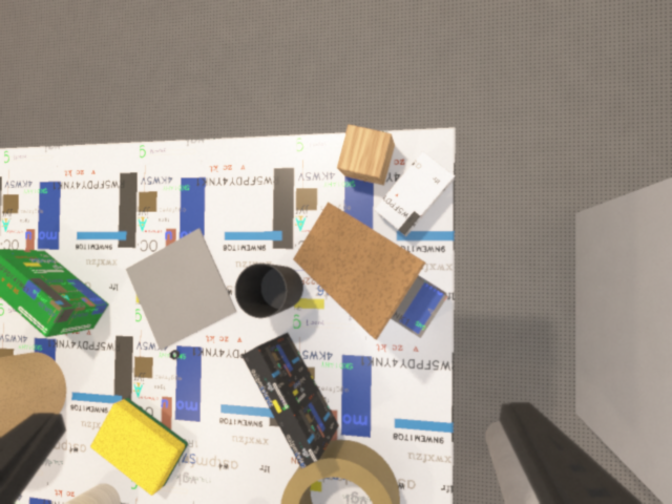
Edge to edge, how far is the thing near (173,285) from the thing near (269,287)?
4 centimeters.
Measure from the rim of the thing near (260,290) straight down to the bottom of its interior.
6 centimeters.
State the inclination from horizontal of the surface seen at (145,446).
0 degrees.
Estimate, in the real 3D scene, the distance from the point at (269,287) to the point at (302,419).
15 centimeters.
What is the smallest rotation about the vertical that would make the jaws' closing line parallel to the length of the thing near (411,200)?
48 degrees.
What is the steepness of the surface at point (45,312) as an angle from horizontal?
0 degrees.
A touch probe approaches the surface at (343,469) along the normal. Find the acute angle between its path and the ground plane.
90 degrees.
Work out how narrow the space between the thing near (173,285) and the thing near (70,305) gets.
4 centimeters.
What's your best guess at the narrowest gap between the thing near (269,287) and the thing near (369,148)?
11 centimeters.
